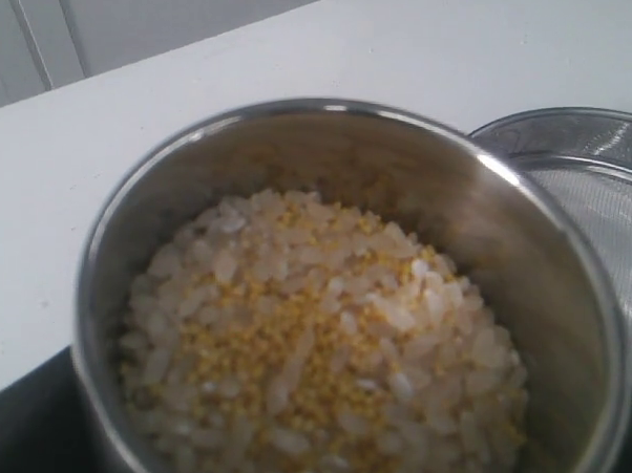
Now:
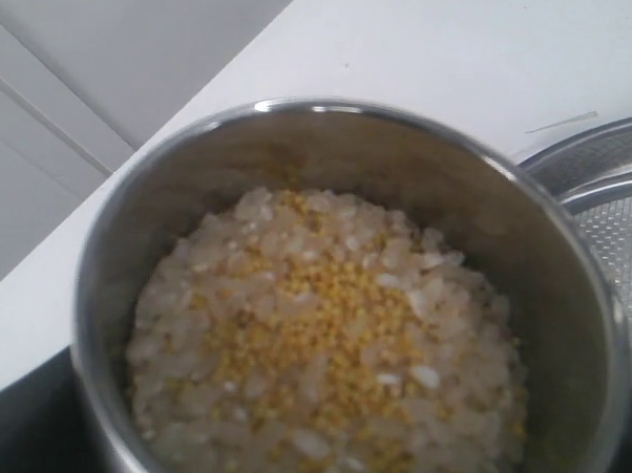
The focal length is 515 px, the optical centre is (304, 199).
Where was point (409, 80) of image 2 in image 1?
[418, 74]
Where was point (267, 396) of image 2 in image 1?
on the gripper
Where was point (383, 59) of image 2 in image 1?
[400, 56]
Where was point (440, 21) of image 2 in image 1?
[445, 47]
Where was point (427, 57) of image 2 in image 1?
[433, 64]
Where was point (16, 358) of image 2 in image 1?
[29, 163]
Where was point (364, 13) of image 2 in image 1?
[389, 24]
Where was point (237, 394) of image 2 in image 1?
on the gripper
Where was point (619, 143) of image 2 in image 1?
[568, 126]
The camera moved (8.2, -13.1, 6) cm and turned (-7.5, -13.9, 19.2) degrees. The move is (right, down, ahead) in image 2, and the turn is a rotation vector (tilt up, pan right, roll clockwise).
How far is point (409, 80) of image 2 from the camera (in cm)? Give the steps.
Match in image 1: (418, 74)
Lens distortion: small
Without the rotation = (418, 74) rotated by (7.5, 13.9, -19.2) degrees = (498, -70)
Shift in y = -70 − 80 = -150 px
Pixels from centre = -70 − 199 = -269 px
Depth = (focal length × move down − pixels from centre × move ahead) ÷ shift = (515 × (-13.1) − (-269) × 6) ÷ (-150) = (-6746.5 − (-1614)) ÷ (-150) = -5132.5 ÷ (-150) = 34.2 cm
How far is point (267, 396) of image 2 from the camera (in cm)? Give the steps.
Match in image 1: it moves with the camera, so can't triangulate
Estimated depth ≈ 7.7 cm
